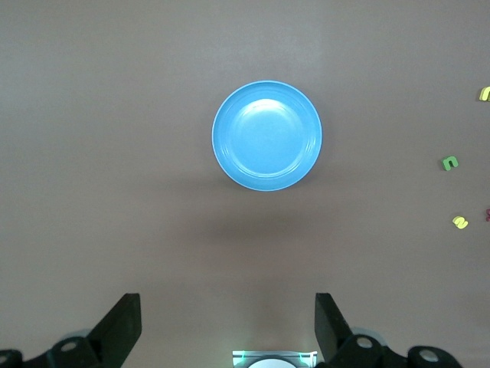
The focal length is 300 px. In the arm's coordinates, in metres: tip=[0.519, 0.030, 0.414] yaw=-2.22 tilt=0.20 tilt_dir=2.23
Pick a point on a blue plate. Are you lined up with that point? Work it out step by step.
Blue plate: at (268, 126)
Spot straight below the gripper: (253, 158)
Error right in the image: about 0.027 m
Error up in the image: about 0.060 m
Image right, in the arm's axes = (cos(yaw), sin(yaw)) = (cos(-2.22), sin(-2.22)) = (-0.605, -0.797)
Image up, in the arm's axes = (-sin(yaw), cos(yaw)) = (0.797, -0.605)
Move = error right * image right + error up * image up = 0.027 * (-0.605, -0.797) + 0.060 * (0.797, -0.605) = (0.031, -0.058) m
Goal = tip + move = (0.519, 0.030) + (0.031, -0.058) = (0.550, -0.028) m
Distance to move = sqrt(0.031^2 + (-0.058)^2) = 0.066 m
Lined up (within 0.02 m)? 0.066 >= 0.02, so no
